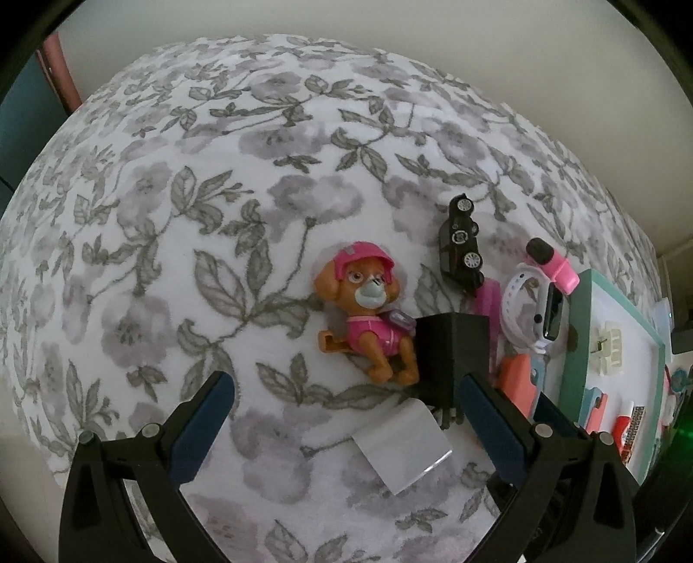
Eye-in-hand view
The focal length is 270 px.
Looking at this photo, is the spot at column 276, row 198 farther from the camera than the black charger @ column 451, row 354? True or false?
true
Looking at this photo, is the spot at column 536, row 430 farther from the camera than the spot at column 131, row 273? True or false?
false
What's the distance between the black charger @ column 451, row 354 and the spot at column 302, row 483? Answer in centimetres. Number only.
11.6
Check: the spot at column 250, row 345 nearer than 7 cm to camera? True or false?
false
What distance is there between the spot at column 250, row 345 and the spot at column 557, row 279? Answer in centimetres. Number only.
21.2
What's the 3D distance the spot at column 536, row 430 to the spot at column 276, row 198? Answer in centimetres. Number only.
20.1
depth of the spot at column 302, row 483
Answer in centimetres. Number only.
13.2
